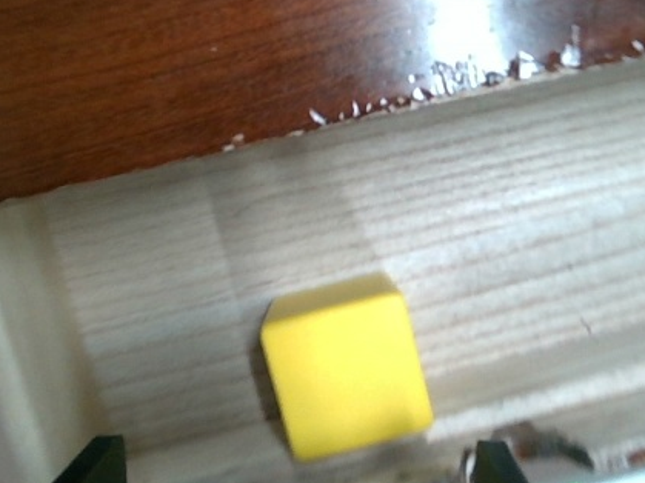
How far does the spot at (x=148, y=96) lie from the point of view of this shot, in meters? approximately 0.152 m
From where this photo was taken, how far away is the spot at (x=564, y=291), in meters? approximately 0.243 m
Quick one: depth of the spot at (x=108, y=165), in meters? approximately 0.154 m
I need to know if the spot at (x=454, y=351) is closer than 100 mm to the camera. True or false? false
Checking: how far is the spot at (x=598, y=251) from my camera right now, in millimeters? approximately 241 mm
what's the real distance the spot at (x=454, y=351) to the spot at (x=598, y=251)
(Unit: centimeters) approximately 7.2 cm
